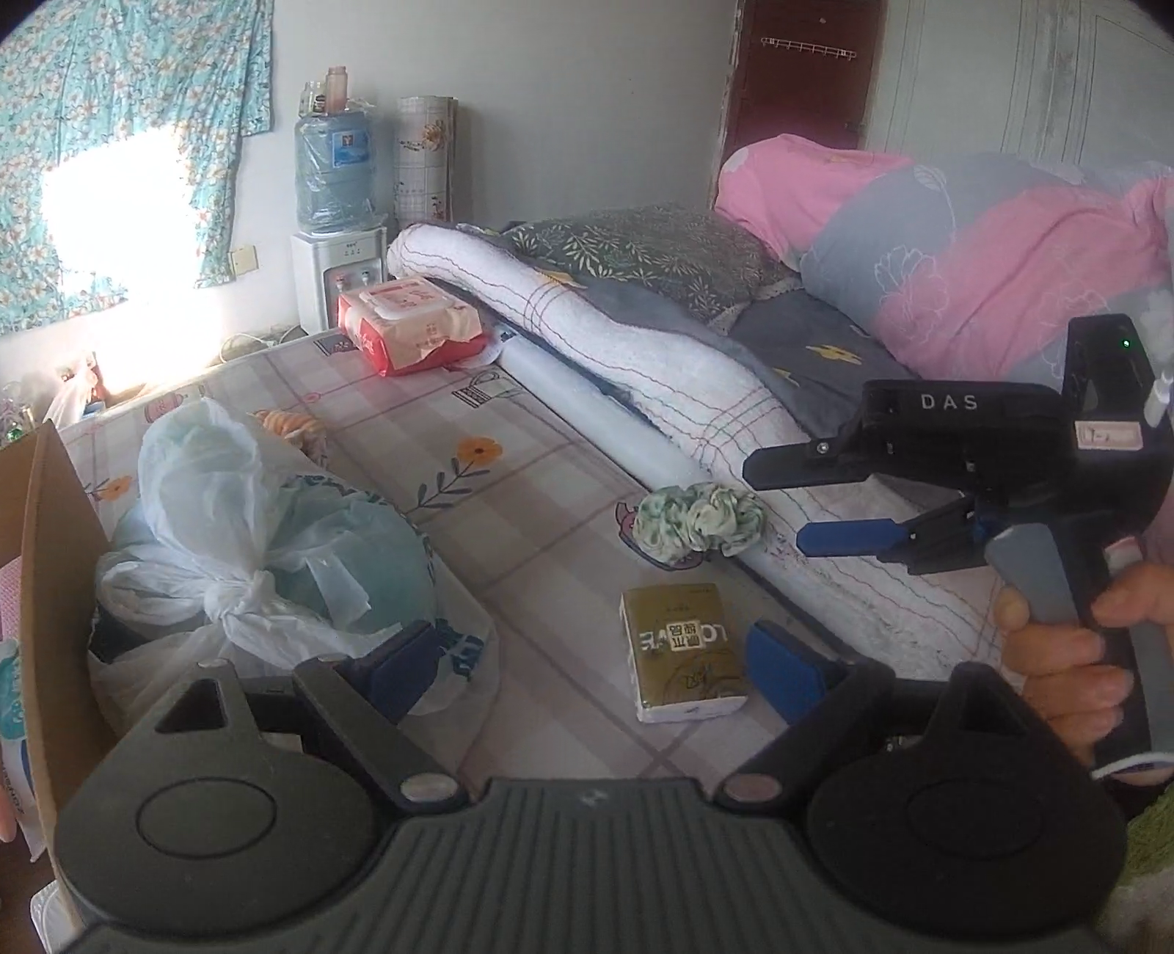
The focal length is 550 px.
- how long is the thing, the green cloth
In cm, please.
- 8.1 centimeters
- Which has the lower depth value, the checked mat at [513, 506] or the gold tissue pack?
- The gold tissue pack
- From where this photo was taken, how far away is the knotted plastic bag? In cm, please.
- 20.1 centimeters
